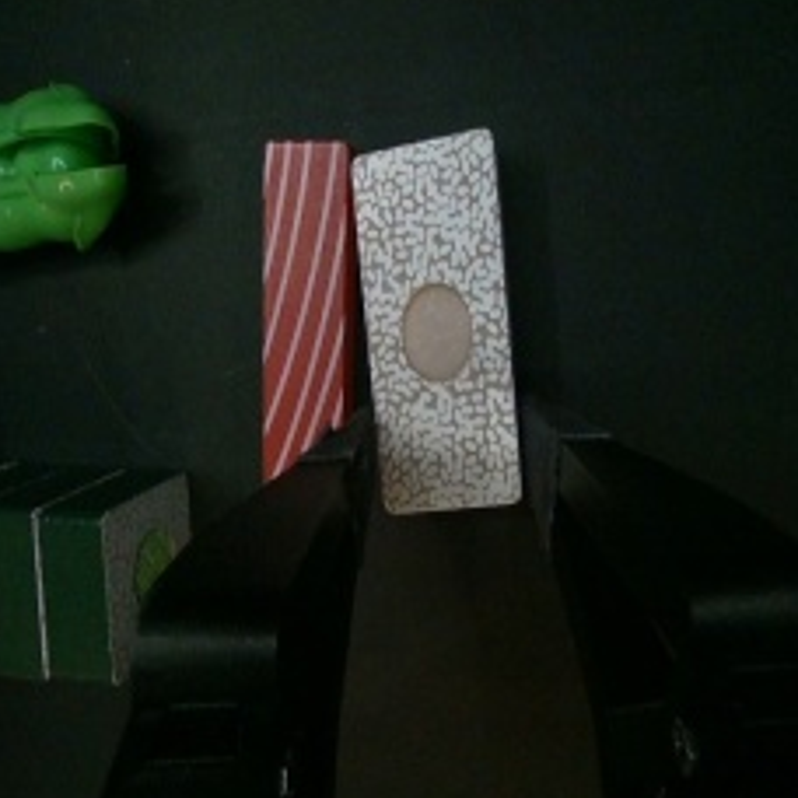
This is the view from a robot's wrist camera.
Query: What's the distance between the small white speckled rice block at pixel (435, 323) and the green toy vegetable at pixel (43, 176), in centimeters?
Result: 11.0cm
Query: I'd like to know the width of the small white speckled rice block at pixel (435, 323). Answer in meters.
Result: 0.035m
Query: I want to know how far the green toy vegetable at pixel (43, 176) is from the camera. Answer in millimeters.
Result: 146mm
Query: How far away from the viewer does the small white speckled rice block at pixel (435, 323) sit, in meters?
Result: 0.139m
